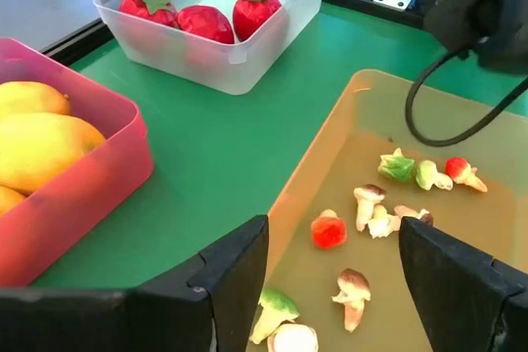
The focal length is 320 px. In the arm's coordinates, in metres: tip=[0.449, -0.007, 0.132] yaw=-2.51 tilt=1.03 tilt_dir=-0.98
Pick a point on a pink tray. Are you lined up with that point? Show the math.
Pink tray: pixel (40, 229)
Going straight down, the gripper lands at: (304, 324)
Gap right in the picture ≈ -0.178 m
Gap up in the picture ≈ 0.051 m
Picture right, in the arm's axes = (cos(yaw), sin(yaw)) = (cos(-2.51), sin(-2.51)) = (-0.807, -0.590)
Picture up, in the arm's axes = (-sin(yaw), cos(yaw)) = (0.590, -0.807)
Move = gap right · picture right + gap up · picture up = -0.178 · (-0.807, -0.590) + 0.051 · (0.590, -0.807) = (0.174, 0.064) m
Target = tip + move = (0.449, -0.007) + (0.174, 0.064) = (0.623, 0.057) m
Length of the move = √(0.174² + 0.064²) = 0.185 m
Lined up (within 0.02 m)? 0.185 ≥ 0.02, so no
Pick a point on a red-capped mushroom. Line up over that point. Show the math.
Red-capped mushroom: pixel (462, 172)
Going straight down, the gripper lands at: (304, 324)
Gap right in the picture ≈ 0.141 m
Gap up in the picture ≈ 0.127 m
Picture right, in the arm's axes = (cos(yaw), sin(yaw)) = (cos(-2.51), sin(-2.51)) = (-0.807, -0.590)
Picture up, in the arm's axes = (-sin(yaw), cos(yaw)) = (0.590, -0.807)
Move = gap right · picture right + gap up · picture up = 0.141 · (-0.807, -0.590) + 0.127 · (0.590, -0.807) = (-0.039, -0.186) m
Target = tip + move = (0.449, -0.007) + (-0.039, -0.186) = (0.410, -0.193) m
Length of the move = √((-0.039)² + (-0.186)²) = 0.190 m
Lined up before moving (within 0.02 m)? 0.190 ≥ 0.02, so no
